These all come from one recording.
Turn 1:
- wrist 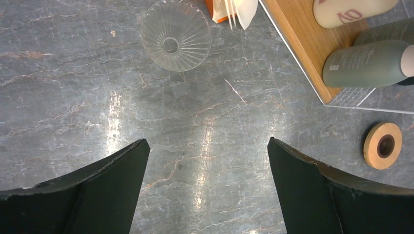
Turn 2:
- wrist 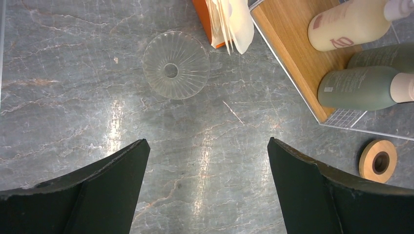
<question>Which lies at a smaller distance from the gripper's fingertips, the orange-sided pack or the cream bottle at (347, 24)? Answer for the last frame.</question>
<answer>The orange-sided pack.</answer>
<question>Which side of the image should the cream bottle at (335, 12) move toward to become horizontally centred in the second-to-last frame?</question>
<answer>Left.</answer>
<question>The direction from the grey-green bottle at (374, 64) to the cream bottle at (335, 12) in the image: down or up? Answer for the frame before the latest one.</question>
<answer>Up.</answer>
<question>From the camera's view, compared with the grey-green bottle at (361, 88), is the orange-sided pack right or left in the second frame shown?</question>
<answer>Left.</answer>
